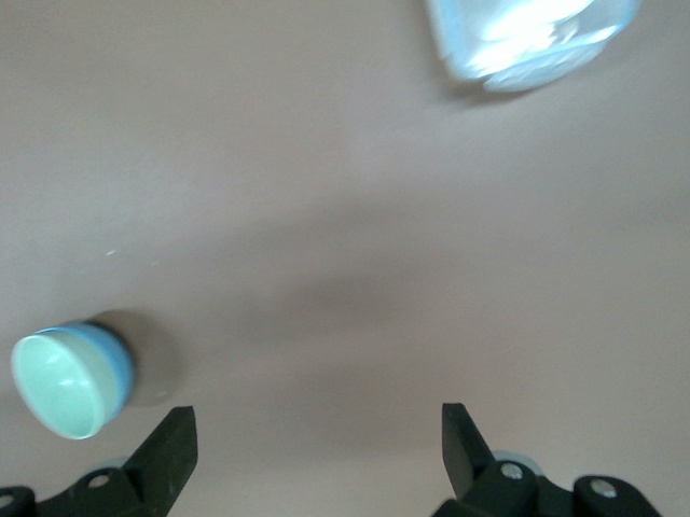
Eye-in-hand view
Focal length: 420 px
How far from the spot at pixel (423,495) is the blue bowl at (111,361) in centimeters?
about 41.4 centimeters
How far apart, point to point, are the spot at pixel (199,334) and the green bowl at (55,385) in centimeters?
about 18.6 centimeters
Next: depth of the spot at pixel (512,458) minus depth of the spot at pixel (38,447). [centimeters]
about -11.8 centimeters
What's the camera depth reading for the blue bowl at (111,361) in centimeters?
about 48.5 centimeters
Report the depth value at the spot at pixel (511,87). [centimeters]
about 37.5 centimeters
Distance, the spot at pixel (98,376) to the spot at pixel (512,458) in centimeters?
about 48.6 centimeters
